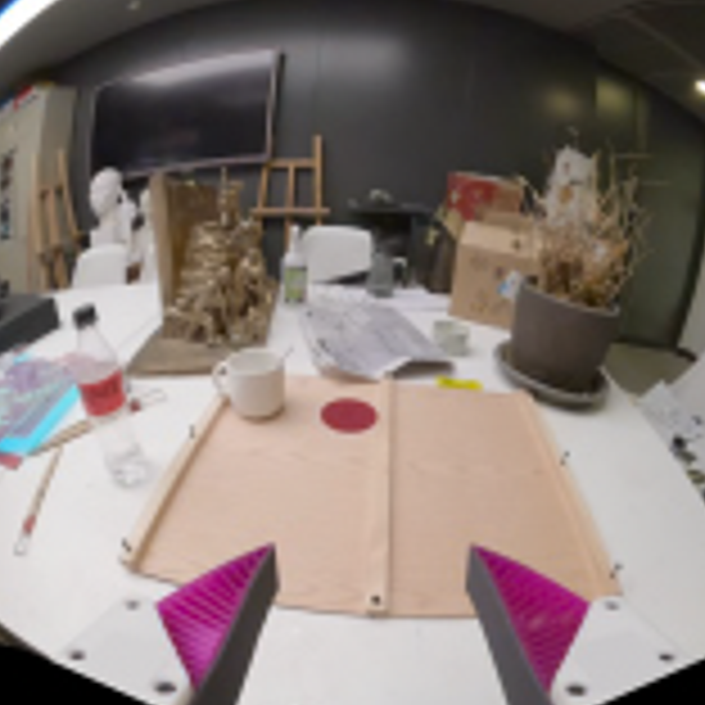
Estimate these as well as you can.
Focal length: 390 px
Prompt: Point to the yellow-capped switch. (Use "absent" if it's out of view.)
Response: absent

Prompt: Less than 200 inches between the lens and the point at <508, 83>?
Response: Yep

Prompt: Which is the closer of the two, the point at <296, 323> or the point at <549, 341>? Answer in a sentence.
Response: The point at <549, 341> is closer.

